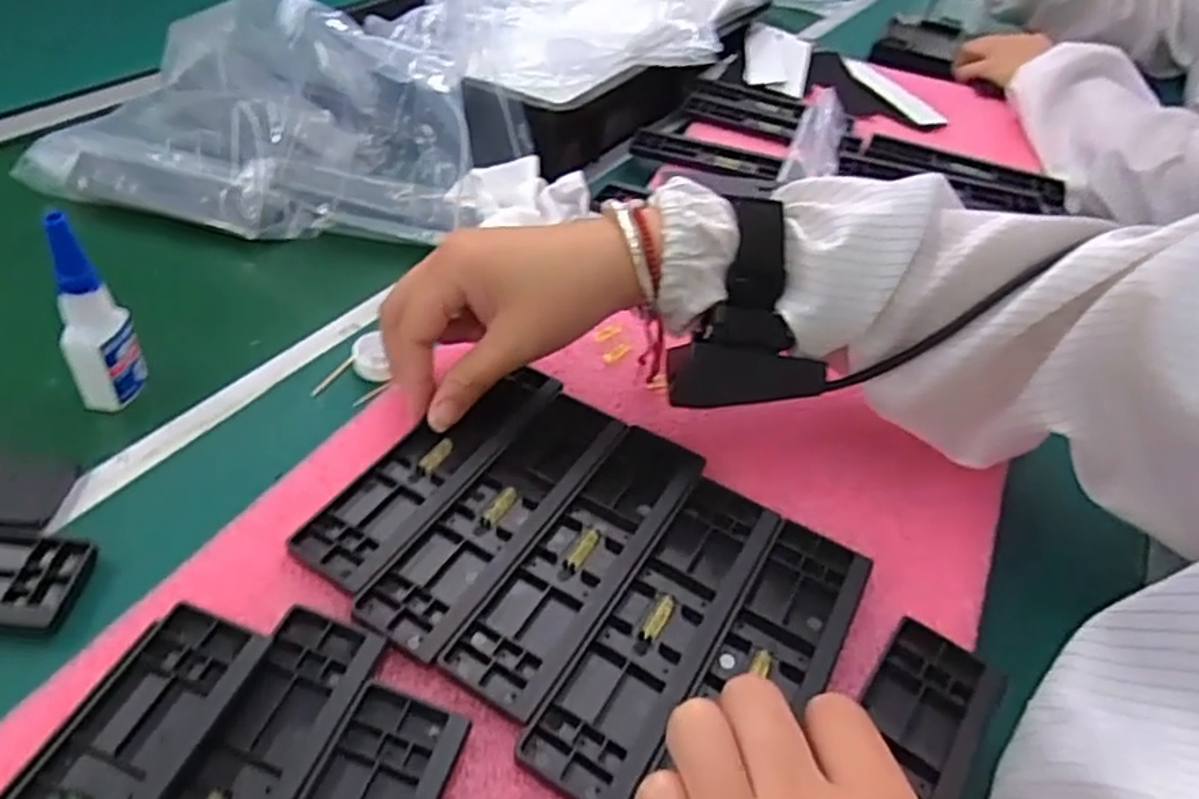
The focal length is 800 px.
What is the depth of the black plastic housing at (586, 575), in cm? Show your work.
Endpoints: (662, 439), (480, 696)
True size ≈ 13.8 cm
Size in pixels = √((662 - 480)² + (696 - 439)²) = 315 px
Distance from the camera = focal length · true size / size in pixels = 800 · 13.8 / 315 = 35.0 cm
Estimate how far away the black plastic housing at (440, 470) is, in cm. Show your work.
Endpoints: (526, 371), (321, 576)
True size ≈ 13.9 cm
Size in pixels = √((526 - 321)² + (576 - 371)²) = 290 px
Distance from the camera = focal length · true size / size in pixels = 800 · 13.9 / 290 = 38.3 cm
